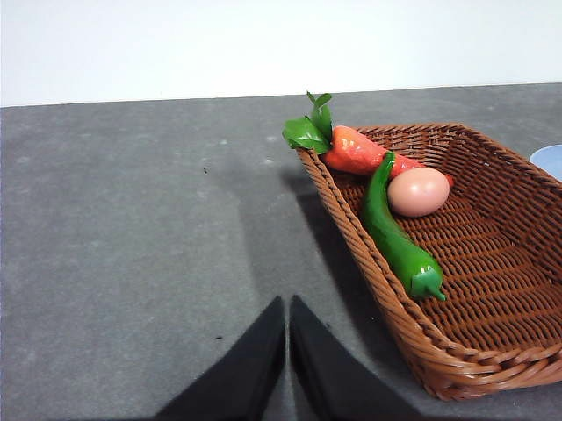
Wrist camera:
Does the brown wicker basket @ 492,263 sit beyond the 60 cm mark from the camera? No
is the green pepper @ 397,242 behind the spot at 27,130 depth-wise No
